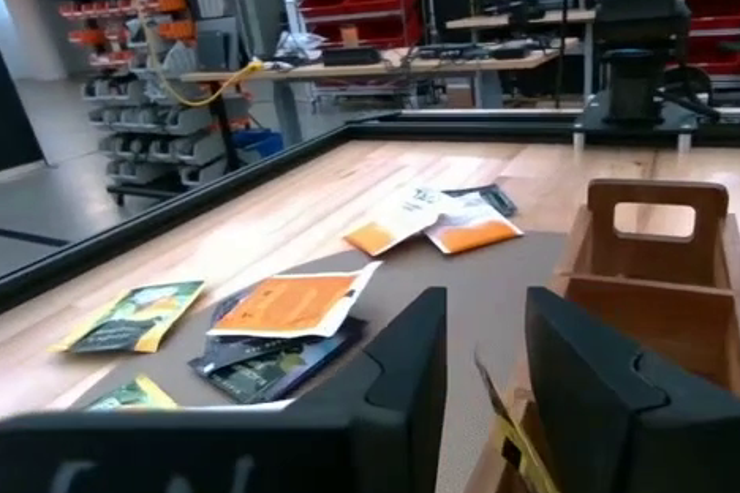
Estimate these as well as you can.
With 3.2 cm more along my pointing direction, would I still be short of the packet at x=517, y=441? no
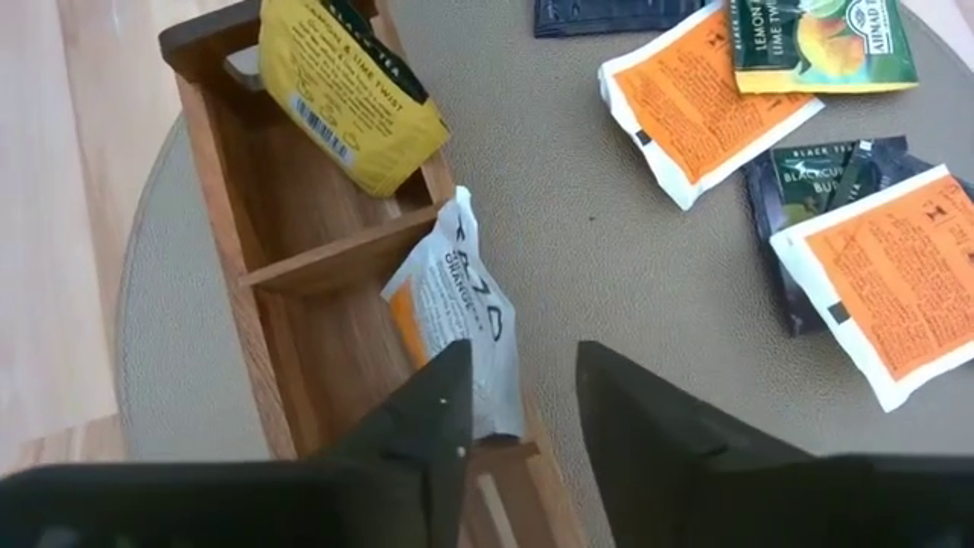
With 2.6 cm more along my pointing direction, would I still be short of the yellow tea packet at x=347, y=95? yes
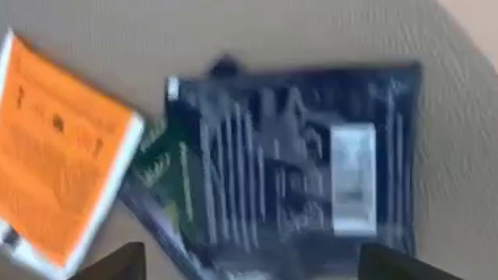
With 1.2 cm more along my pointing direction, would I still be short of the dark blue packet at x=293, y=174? yes
